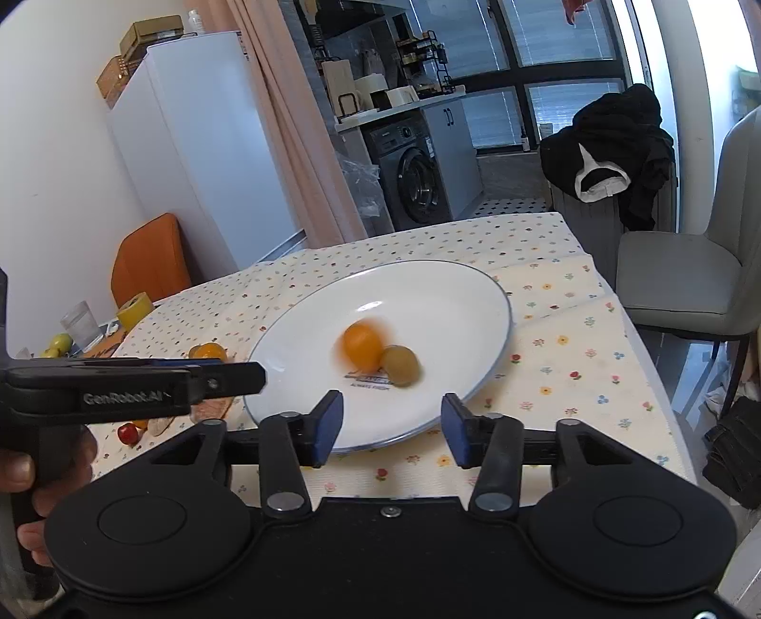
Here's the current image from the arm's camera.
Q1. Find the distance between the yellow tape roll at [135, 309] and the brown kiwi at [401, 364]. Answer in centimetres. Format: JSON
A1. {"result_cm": 59.3}

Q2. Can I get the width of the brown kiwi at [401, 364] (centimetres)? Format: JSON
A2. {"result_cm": 2.4}

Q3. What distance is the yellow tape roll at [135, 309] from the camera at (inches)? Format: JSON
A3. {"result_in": 21.8}

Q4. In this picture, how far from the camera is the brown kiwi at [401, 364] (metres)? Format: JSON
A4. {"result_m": 0.241}

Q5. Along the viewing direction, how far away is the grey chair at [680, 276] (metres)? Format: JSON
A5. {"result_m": 0.678}

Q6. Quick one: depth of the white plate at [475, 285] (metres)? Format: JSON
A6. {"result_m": 0.278}

